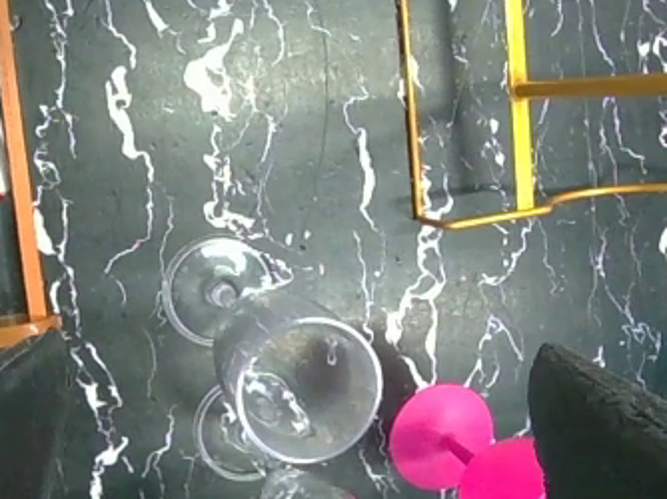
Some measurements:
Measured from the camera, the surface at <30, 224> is 41 centimeters away.
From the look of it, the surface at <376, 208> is 50 centimeters from the camera.
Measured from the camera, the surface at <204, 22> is 45 centimeters away.
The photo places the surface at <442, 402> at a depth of 53 centimeters.
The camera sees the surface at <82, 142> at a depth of 44 centimeters.
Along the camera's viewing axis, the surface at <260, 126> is 47 centimeters out.
